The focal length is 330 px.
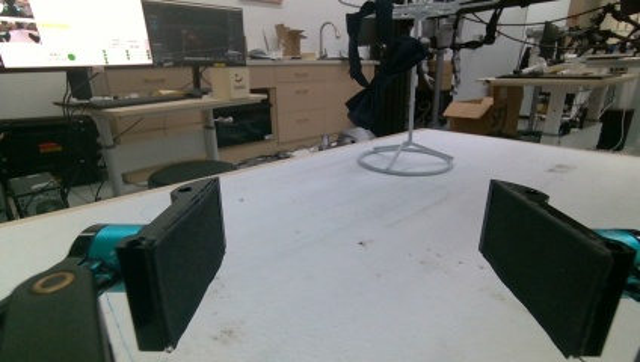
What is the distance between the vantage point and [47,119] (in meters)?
1.99

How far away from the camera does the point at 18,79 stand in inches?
83.35

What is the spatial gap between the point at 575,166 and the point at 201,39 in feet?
6.06

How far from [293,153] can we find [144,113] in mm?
1775

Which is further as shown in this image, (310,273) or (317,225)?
(317,225)

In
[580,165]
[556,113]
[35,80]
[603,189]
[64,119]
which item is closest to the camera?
[603,189]

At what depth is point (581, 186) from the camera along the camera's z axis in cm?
38.2

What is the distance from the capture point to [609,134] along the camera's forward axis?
262.4cm

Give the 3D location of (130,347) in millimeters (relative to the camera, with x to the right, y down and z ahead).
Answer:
(-99, 87, 170)

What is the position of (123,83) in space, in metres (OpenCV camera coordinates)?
(-1.306, -0.645, 2.155)

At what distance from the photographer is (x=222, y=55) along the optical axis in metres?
1.90

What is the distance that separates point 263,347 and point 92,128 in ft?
8.09

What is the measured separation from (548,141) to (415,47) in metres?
1.94

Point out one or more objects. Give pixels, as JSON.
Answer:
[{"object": "bow tie", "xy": [378, 82]}]

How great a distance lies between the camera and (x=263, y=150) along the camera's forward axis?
9.734 feet

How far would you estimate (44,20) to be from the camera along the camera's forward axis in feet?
4.11

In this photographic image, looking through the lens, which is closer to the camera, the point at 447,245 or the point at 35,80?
the point at 447,245

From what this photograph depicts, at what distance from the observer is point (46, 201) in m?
1.24
